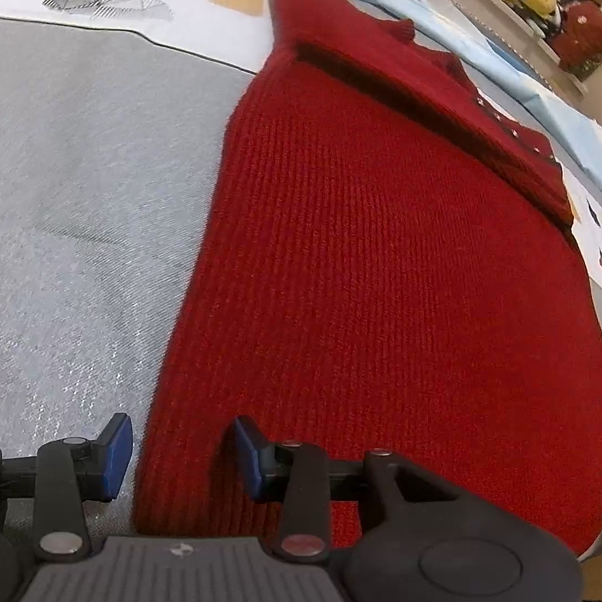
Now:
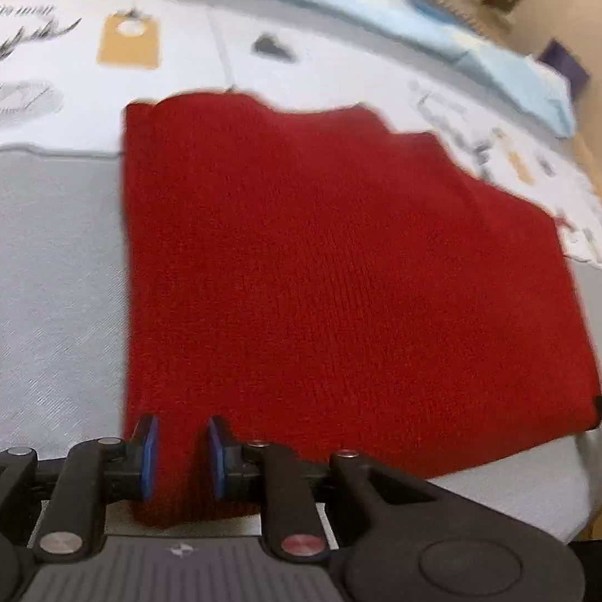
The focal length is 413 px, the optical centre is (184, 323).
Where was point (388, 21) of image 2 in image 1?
[468, 50]
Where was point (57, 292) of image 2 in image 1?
[147, 130]
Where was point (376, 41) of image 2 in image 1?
hidden
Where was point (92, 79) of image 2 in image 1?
[203, 9]
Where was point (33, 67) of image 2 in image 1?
out of view
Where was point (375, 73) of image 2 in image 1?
hidden
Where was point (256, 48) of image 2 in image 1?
hidden
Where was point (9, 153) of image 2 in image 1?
[122, 35]
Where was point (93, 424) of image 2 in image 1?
[156, 235]
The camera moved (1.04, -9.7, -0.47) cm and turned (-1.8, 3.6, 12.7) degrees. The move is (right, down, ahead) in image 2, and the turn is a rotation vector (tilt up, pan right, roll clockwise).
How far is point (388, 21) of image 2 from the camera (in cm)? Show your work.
Match in image 1: (468, 50)
Lens distortion: too large to triangulate
Depth ≈ 53.1 cm
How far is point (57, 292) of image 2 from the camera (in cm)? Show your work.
Match in image 1: (147, 130)
Lens distortion: too large to triangulate
Depth ≈ 22.8 cm
